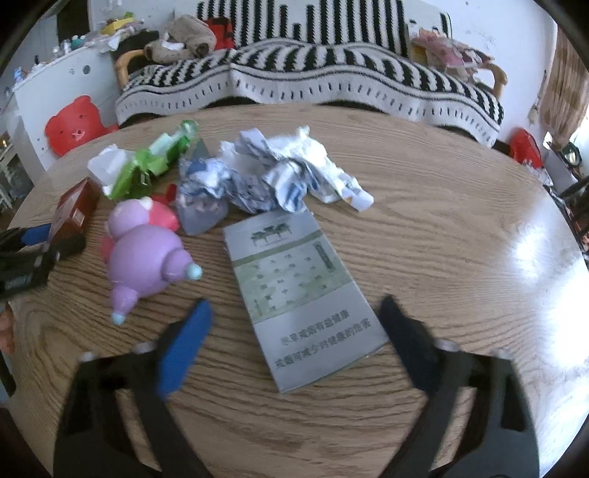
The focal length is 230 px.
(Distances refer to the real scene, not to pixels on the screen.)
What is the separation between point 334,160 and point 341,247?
0.321ft

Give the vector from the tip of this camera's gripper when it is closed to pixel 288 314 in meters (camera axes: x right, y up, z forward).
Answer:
(-0.005, 0.001, -0.024)

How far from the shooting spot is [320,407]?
8.8 cm

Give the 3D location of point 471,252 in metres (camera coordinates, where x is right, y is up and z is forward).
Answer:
(0.138, -0.009, 0.138)

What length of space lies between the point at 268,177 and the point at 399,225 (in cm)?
9.9

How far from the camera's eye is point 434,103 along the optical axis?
0.549 metres

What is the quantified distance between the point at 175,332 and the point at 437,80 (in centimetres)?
90.0

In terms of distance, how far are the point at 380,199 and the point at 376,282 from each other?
7.4 centimetres

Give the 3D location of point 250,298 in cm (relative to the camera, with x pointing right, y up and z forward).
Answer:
(-2.3, -2.9, 11.1)

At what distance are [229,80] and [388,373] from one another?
0.818 meters

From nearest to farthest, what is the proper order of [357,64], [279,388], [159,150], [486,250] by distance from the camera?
[279,388]
[486,250]
[159,150]
[357,64]

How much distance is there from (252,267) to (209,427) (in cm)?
9.2

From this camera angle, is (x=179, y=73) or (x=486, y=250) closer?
(x=486, y=250)

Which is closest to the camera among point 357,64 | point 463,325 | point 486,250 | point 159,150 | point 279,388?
point 279,388

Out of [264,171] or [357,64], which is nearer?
[264,171]

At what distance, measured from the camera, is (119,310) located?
0.301 ft

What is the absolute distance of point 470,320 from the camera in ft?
0.354

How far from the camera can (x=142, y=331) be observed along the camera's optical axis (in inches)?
4.21

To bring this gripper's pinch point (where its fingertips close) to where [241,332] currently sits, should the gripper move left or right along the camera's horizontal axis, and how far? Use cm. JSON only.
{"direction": "left", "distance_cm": 3.0}

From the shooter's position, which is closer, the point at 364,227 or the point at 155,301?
the point at 155,301

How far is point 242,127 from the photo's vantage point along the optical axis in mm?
249

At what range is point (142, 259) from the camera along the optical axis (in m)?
0.103

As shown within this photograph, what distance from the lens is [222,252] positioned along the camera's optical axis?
0.464ft

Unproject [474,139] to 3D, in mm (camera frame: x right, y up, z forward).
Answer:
(699, 395, 608)

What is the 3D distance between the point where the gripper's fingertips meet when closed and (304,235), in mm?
40

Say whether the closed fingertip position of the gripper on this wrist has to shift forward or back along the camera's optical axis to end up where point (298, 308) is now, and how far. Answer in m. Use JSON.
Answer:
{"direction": "back", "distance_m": 0.023}

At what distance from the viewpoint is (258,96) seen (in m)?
0.630
